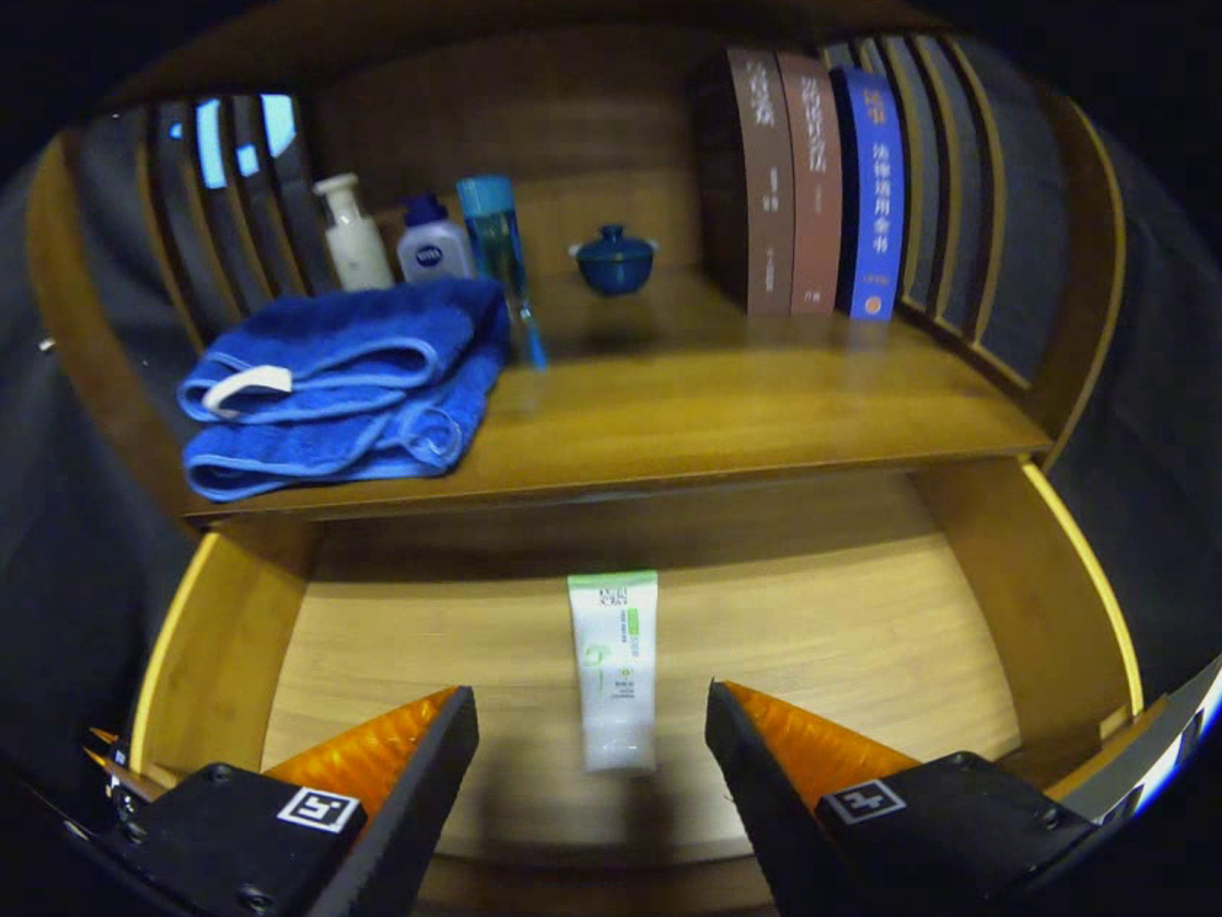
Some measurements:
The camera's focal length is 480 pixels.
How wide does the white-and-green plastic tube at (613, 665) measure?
about 0.04 meters
